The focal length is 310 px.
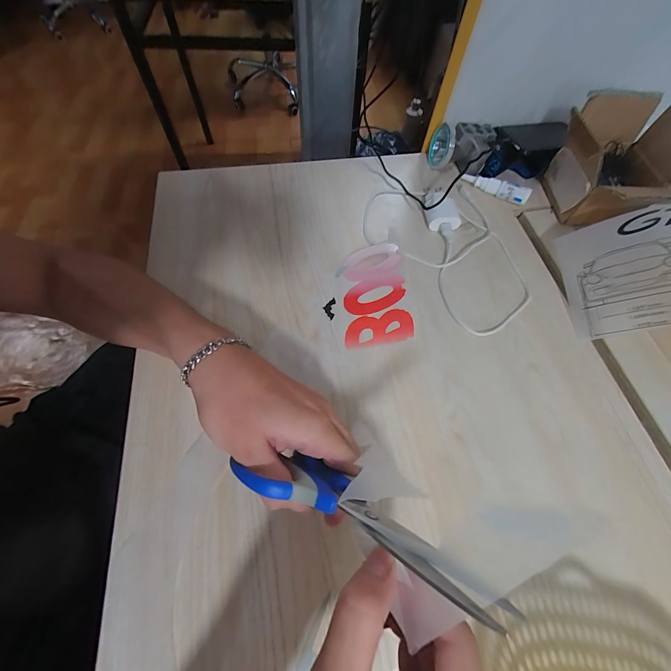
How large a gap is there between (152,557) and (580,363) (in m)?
0.465

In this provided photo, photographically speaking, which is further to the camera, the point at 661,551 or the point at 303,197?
the point at 303,197

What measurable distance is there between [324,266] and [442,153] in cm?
28.5

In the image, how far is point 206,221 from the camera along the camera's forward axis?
1.388ft

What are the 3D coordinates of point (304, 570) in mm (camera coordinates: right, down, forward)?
(-25, 190, 247)

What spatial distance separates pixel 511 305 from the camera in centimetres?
37.9

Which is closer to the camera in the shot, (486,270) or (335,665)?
(335,665)

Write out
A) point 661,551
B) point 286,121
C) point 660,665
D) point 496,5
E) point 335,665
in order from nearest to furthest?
1. point 335,665
2. point 660,665
3. point 661,551
4. point 496,5
5. point 286,121

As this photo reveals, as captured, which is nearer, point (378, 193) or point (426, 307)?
point (426, 307)

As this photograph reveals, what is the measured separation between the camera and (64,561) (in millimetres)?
357

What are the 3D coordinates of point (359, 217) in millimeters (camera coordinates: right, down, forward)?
(33, -162, 421)

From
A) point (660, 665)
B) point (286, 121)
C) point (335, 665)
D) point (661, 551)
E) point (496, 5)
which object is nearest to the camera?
point (335, 665)

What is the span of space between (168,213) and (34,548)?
0.439 m

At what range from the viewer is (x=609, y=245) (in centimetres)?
36.6

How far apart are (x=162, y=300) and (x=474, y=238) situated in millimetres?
391

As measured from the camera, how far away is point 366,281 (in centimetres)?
38.1

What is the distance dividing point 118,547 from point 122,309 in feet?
0.662

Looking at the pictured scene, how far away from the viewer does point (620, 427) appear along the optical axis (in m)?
0.313

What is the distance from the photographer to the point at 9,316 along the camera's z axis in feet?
3.872

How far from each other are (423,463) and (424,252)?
258 mm

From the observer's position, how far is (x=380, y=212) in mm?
436

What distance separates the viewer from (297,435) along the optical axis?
19.9cm

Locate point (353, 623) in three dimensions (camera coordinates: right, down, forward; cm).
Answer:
(0.7, 12.2, 13.0)
